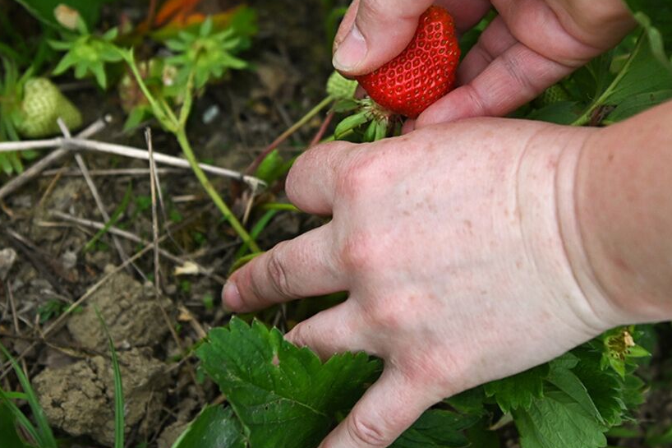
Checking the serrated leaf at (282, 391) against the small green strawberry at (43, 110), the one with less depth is the serrated leaf.
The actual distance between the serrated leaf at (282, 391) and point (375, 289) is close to 0.047 m.
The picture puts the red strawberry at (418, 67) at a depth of 0.445 m.
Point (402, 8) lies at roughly 0.436 m from the camera.
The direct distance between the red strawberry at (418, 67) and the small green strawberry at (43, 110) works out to 0.154 m.
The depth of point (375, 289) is 0.411 m.
